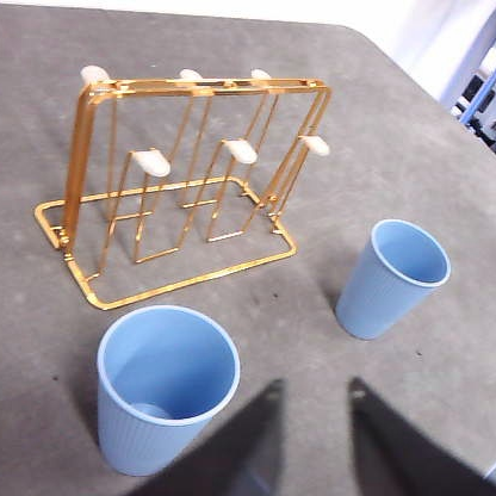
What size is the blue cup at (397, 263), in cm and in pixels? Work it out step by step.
True size: about 12.2 cm
Edge pixels: (337, 314), (431, 235)
Size in pixels = sqrt((431 - 337)^2 + (314 - 235)^2) = 123 px
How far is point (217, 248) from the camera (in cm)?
55.1
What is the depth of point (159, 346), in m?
0.363
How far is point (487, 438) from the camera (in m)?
0.535
